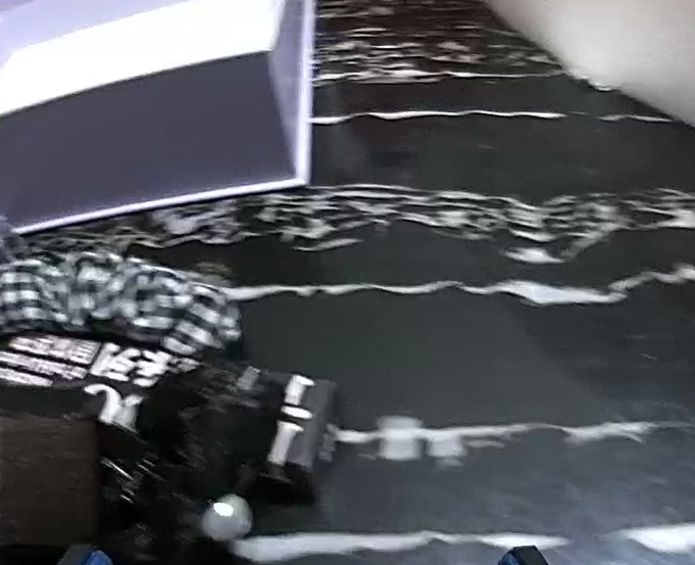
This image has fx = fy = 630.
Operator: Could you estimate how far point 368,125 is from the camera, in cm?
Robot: Point 368,125 sits about 26.3 cm away.
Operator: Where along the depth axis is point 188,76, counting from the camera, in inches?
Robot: The depth is 7.9 in.
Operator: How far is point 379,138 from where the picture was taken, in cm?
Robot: Maybe 25.5 cm.
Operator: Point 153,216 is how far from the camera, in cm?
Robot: 24.0 cm from the camera.
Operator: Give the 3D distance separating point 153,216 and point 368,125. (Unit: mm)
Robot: I get 97 mm.
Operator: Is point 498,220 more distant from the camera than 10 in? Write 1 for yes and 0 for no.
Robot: 0
